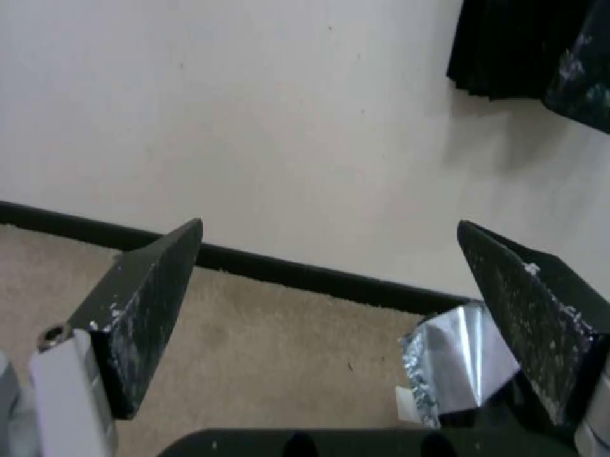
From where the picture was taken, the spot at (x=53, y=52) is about 58.3 cm away.
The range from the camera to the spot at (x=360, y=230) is 64.7 cm.
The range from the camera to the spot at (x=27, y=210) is 76.5 cm.
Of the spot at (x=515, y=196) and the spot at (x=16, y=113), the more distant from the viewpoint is the spot at (x=16, y=113).
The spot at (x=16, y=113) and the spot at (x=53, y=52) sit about 16.6 cm from each other.
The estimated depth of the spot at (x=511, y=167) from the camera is 54.3 cm.
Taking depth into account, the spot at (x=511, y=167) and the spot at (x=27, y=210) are 107.9 cm apart.
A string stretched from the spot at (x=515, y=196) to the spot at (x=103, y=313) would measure 65.7 cm.
